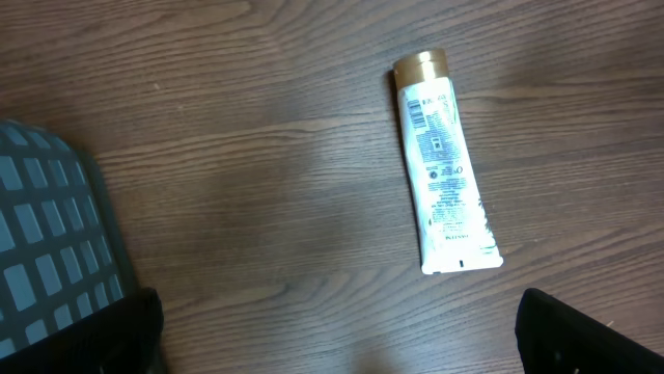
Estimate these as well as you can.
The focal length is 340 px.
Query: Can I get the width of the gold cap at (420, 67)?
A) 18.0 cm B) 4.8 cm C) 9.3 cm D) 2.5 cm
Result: D
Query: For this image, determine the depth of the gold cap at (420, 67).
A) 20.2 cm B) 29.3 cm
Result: B
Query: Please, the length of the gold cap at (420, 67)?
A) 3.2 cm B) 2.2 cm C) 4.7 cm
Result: C
